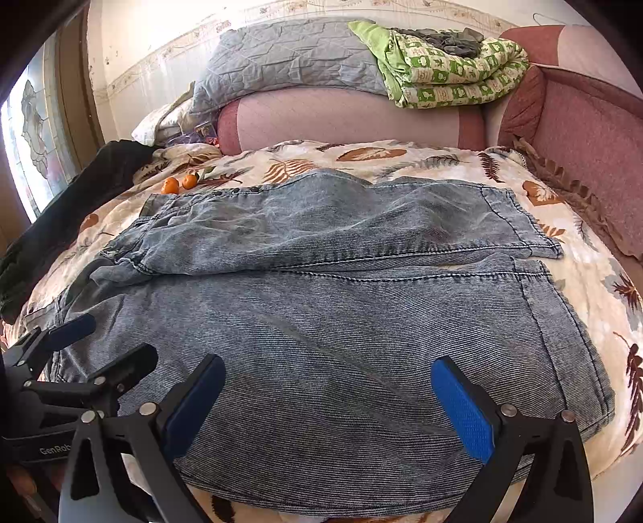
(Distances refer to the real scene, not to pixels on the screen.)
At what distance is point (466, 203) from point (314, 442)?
0.310m

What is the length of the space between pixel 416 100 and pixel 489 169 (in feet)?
0.777

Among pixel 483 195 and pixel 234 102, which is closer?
pixel 483 195

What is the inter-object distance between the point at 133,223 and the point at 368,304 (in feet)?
1.396

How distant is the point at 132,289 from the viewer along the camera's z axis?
0.203 meters

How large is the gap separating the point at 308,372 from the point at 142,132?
978 mm

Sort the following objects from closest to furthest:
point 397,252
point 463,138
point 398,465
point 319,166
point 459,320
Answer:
point 398,465 → point 459,320 → point 397,252 → point 319,166 → point 463,138

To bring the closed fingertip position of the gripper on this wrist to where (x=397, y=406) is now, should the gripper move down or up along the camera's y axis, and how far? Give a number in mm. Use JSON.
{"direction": "down", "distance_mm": 33}

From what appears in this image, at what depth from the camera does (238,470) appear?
104 millimetres

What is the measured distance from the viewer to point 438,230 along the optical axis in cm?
21.3

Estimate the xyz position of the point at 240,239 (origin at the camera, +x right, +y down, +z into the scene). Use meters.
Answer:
(-0.081, -0.042, 0.222)

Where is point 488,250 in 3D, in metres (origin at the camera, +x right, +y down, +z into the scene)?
(0.162, -0.033, 0.206)

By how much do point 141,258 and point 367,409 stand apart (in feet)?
0.816

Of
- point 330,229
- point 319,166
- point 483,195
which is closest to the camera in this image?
point 330,229

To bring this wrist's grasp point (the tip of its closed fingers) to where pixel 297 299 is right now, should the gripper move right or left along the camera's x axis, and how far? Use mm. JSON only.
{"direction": "left", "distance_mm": 23}

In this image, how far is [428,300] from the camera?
169 mm

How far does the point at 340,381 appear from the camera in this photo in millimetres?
139

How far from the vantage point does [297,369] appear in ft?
0.484

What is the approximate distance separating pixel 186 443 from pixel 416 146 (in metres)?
0.655

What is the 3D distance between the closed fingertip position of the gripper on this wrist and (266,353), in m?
0.050

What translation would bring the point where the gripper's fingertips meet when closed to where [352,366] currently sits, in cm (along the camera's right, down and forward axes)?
(1.5, 1.4, 1.6)

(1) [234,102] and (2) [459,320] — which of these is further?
(1) [234,102]

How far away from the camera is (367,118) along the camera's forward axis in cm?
53.5

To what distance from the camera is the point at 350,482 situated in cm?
9.8

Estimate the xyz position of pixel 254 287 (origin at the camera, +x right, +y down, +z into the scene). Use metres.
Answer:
(-0.060, 0.003, 0.204)

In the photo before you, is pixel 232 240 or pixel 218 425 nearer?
pixel 218 425

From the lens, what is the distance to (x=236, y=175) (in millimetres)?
437
